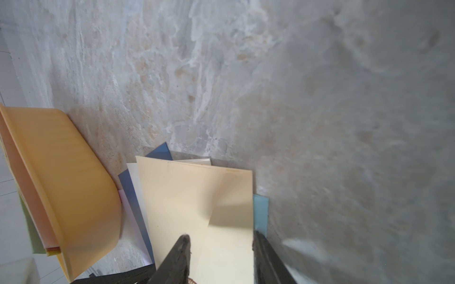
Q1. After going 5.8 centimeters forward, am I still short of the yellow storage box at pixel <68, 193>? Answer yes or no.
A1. Yes

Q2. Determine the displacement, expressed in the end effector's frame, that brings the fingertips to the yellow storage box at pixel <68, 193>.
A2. 17.0 centimeters to the left / 3.2 centimeters down / 7.5 centimeters forward

